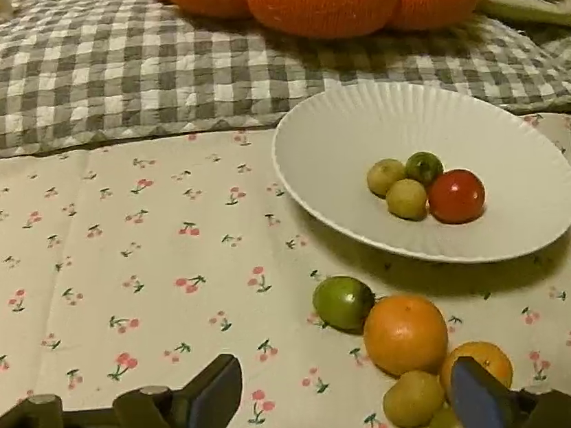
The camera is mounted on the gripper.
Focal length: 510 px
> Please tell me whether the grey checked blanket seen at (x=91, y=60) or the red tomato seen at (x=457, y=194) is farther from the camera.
It's the grey checked blanket.
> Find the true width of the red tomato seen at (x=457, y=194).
About 37 millimetres.
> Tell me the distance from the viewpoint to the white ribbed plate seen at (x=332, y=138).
Close to 367 millimetres.
